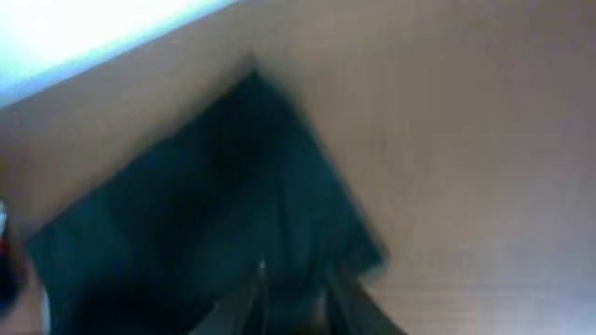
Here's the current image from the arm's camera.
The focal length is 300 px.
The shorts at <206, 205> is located 0.31m from the end effector's fingertips.
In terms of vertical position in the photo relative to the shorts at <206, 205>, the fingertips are further down.
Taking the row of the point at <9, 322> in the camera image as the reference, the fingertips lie above it.
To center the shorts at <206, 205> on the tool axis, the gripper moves 0.11m left and 0.13m down.
